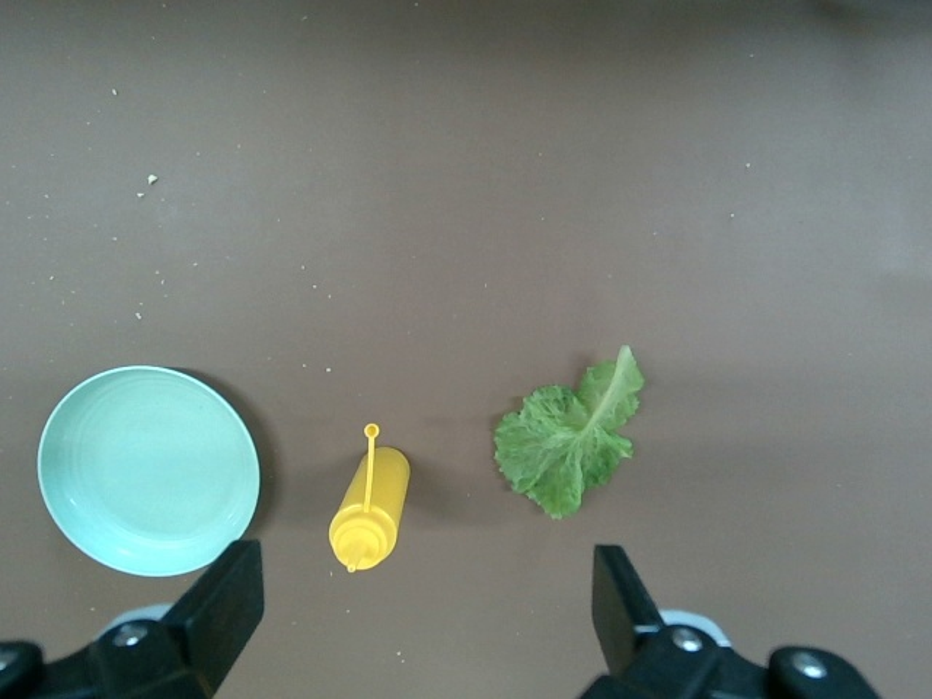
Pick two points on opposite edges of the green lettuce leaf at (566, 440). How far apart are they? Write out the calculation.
True size ≈ 15.9 cm
Opposite edges: (512, 488), (641, 376)
Size in the image = √((641 − 512)² + (488 − 376)²) = 171 px
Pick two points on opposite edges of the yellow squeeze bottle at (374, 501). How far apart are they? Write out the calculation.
True size ≈ 4.4 cm
Opposite edges: (346, 492), (401, 511)
Size in the image = √((401 − 346)² + (511 − 492)²) = 58 px
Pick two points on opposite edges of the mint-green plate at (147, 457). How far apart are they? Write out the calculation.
True size ≈ 19.4 cm
Opposite edges: (74, 543), (221, 397)
Size in the image = √((221 − 74)² + (543 − 397)²) = 207 px
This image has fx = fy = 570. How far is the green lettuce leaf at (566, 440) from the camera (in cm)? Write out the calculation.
Depth = focal length × true size ÷ size in the image = 570 × 15.9 ÷ 171 = 53.0 cm
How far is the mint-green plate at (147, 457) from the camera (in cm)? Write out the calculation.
Depth = focal length × true size ÷ size in the image = 570 × 19.4 ÷ 207 = 53.4 cm
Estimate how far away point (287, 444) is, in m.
0.531
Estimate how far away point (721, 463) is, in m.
0.544
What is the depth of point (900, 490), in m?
0.552
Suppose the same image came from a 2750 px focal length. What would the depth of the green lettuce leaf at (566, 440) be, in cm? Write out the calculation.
Depth = focal length × true size ÷ size in the image = 2750 × 15.9 ÷ 171 = 255.7 cm
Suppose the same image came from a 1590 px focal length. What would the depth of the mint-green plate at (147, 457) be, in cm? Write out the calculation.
Depth = focal length × true size ÷ size in the image = 1590 × 19.4 ÷ 207 = 149.0 cm
